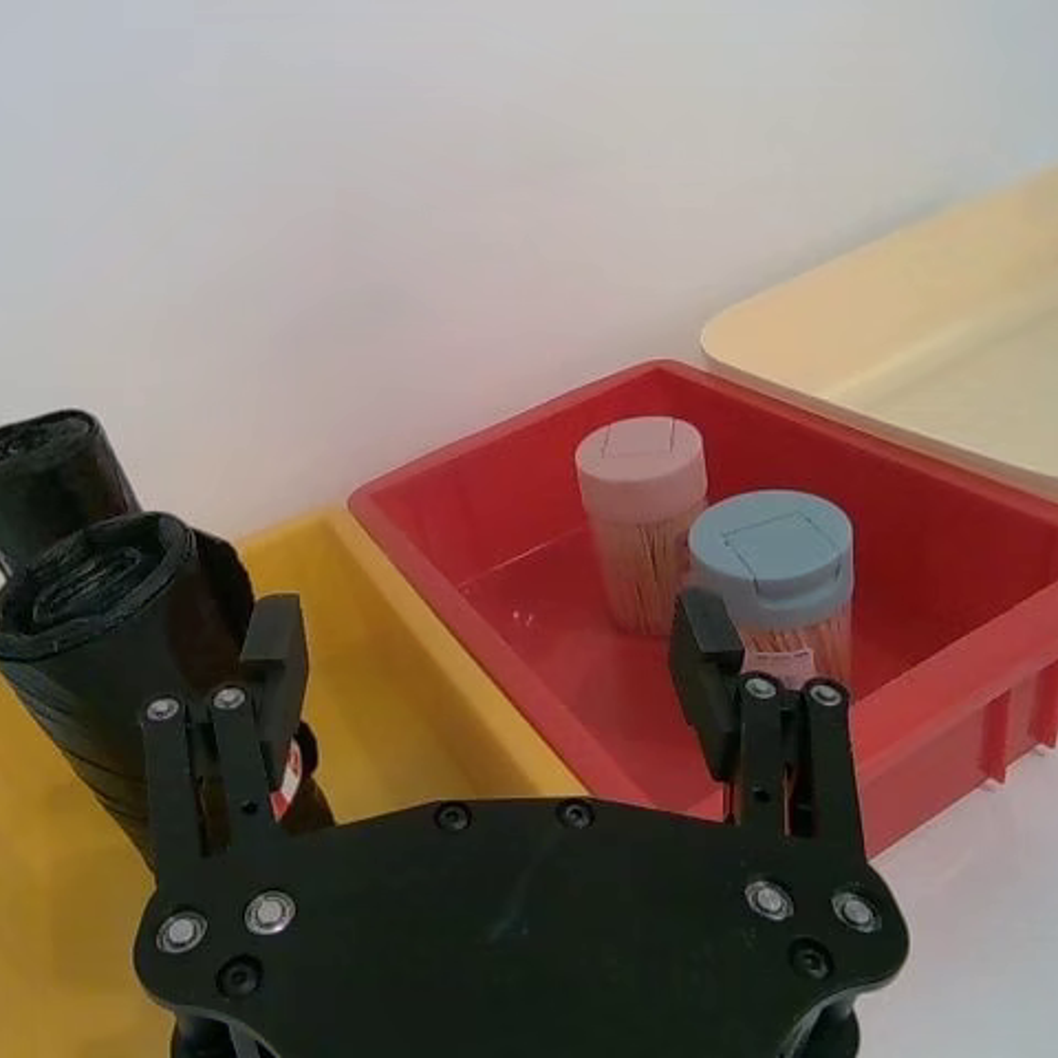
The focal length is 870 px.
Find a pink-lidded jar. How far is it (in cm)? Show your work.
Pixel: (635, 519)
Endpoints: (641, 417), (641, 631)
Size in pixels = 631 - 417 = 214 px
True size ≈ 8.6 cm
Distance from the camera = focal length · true size / size in pixels = 870 · 8.6 / 214 = 35.0 cm
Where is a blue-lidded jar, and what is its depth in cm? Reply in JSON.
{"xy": [768, 576], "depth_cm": 25.0}
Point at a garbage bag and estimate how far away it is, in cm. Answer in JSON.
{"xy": [102, 640], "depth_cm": 17.0}
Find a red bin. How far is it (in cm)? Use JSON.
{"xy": [1008, 549], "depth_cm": 27.8}
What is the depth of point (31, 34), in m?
0.316
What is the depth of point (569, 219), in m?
0.439
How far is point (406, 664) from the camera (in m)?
0.322
